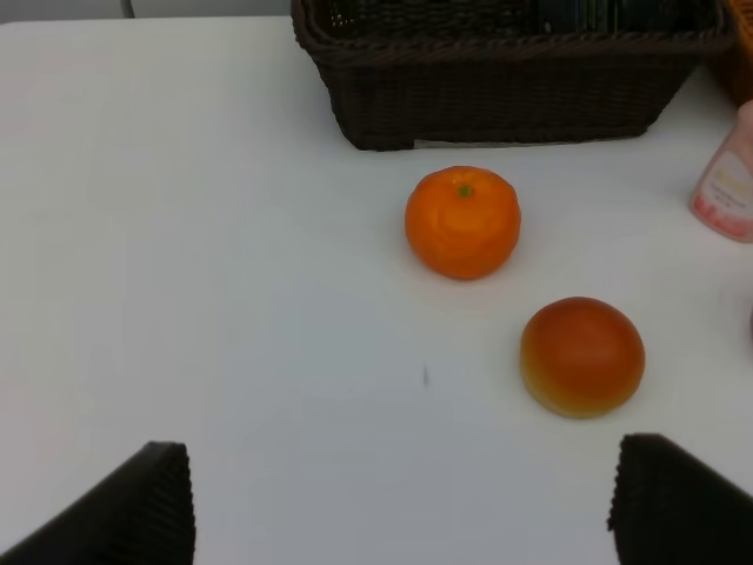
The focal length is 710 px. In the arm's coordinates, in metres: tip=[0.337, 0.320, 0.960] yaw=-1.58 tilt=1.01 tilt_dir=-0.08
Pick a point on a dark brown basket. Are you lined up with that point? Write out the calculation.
Dark brown basket: at (459, 71)
Going straight down, the gripper lands: below the picture
Gap right in the picture ≈ 0.063 m
Gap up in the picture ≈ 0.315 m
Picture right, in the arm's axes = (cos(yaw), sin(yaw)) = (cos(-1.58), sin(-1.58)) = (-0.009, -1.000)
Picture up, in the arm's axes = (-sin(yaw), cos(yaw)) = (1.000, -0.009)
Move = gap right × picture right + gap up × picture up = 0.063 × (-0.009, -1.000) + 0.315 × (1.000, -0.009) = (0.314, -0.066) m
New position = tip + move = (0.337, 0.320) + (0.314, -0.066) = (0.651, 0.254) m
Distance to move = √(0.314² + (-0.066)²) = 0.321 m
Lined up (within 0.02 m)? 0.321 ≥ 0.02, so no
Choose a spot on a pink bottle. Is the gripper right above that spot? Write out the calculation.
Pink bottle: at (722, 197)
Going straight down, the gripper lands: below the picture
Gap right in the picture ≈ 0.227 m
Gap up in the picture ≈ 0.248 m
Picture right, in the arm's axes = (cos(yaw), sin(yaw)) = (cos(-1.58), sin(-1.58)) = (-0.009, -1.000)
Picture up, in the arm's axes = (-sin(yaw), cos(yaw)) = (1.000, -0.009)
Move = gap right × picture right + gap up × picture up = 0.227 × (-0.009, -1.000) + 0.248 × (1.000, -0.009) = (0.246, -0.229) m
New position = tip + move = (0.337, 0.320) + (0.246, -0.229) = (0.583, 0.091) m
Distance to move = √(0.246² + (-0.229)²) = 0.336 m
Lined up (within 0.02 m)? 0.336 ≥ 0.02, so no
